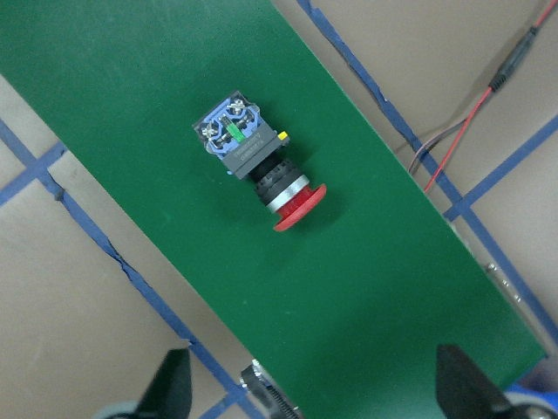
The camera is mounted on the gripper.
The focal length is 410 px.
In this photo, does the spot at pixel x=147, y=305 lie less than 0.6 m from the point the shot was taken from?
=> Yes
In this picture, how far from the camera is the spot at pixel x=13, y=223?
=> Roughly 0.314 m
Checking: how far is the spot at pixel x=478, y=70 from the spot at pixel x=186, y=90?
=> Roughly 0.233 m
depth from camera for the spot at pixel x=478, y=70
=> Roughly 0.324 m
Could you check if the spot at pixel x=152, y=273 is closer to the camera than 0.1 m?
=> No
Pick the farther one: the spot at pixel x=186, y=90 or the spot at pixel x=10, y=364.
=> The spot at pixel x=10, y=364
